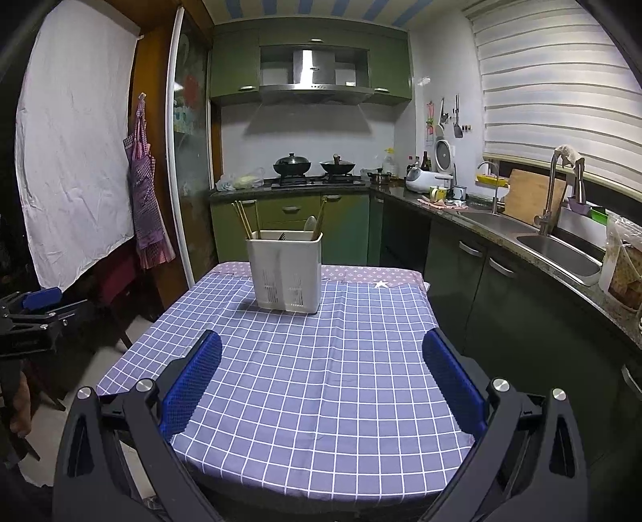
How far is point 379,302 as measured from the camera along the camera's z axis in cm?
53.5

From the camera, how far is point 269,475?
0.20 metres

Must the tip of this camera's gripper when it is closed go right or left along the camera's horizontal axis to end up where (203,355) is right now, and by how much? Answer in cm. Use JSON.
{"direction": "left", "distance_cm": 5.0}

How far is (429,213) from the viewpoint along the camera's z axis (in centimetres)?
107.1

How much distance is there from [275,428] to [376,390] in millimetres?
152

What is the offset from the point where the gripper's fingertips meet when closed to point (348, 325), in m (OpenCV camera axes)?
(0.055, 0.080, 0.334)

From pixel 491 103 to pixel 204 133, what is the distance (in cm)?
212.2

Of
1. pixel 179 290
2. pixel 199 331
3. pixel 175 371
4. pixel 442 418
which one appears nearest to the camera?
pixel 175 371

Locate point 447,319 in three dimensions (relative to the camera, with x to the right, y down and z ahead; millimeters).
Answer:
(588, 248, 1005)

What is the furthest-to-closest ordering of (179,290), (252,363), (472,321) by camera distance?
1. (179,290)
2. (472,321)
3. (252,363)

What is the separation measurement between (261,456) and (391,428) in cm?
16.7

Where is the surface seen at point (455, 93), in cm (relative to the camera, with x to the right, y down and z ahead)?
(101.0, -127.0, 129.4)

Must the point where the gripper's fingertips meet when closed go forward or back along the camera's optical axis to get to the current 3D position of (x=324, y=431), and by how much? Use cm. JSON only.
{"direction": "forward", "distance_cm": 13.2}

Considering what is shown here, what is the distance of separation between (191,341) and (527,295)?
2.870ft

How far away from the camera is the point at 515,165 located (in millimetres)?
1040

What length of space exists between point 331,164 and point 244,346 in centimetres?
180.4

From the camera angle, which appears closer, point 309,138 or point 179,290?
point 179,290

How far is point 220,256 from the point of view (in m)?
1.95

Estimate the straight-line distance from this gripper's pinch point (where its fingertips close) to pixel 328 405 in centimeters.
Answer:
23.1

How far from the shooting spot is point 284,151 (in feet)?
7.05

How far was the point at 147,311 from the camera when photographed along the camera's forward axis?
1504 mm

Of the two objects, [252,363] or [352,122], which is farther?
[352,122]

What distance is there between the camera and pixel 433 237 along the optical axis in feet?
3.54

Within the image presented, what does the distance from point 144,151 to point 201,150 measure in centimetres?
63.7

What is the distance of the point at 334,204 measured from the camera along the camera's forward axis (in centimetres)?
188.5

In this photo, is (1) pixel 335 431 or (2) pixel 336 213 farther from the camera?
(2) pixel 336 213

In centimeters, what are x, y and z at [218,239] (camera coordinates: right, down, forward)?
(-80.7, -21.0, 187.6)
